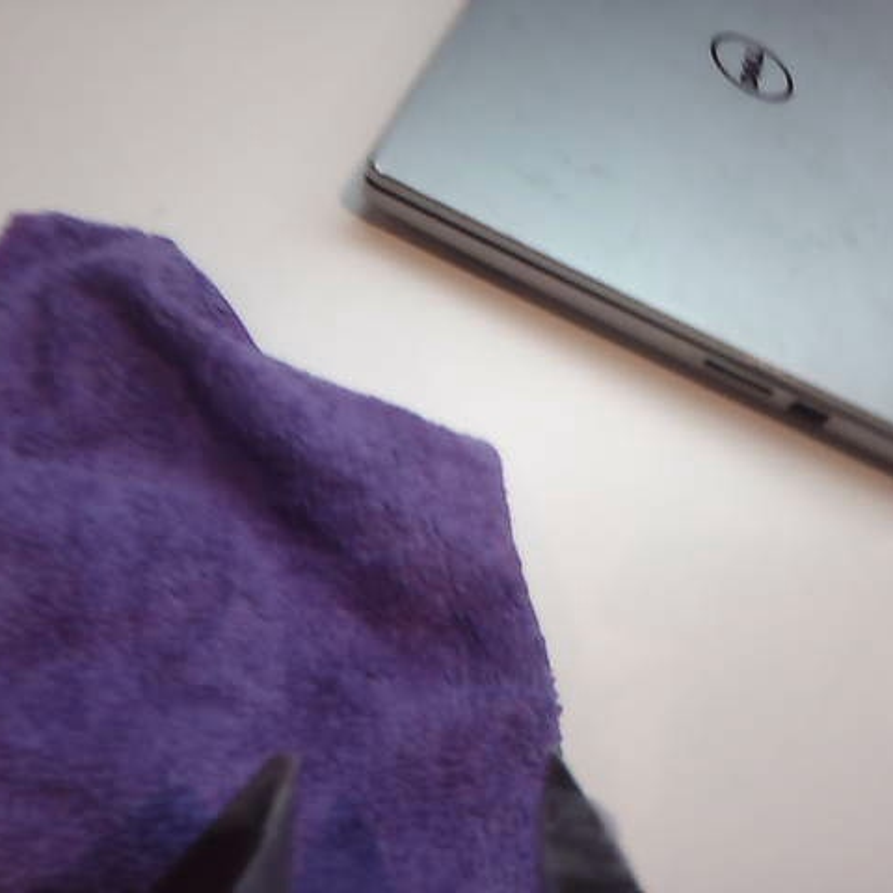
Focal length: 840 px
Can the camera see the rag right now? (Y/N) Y
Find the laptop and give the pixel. x=728, y=203
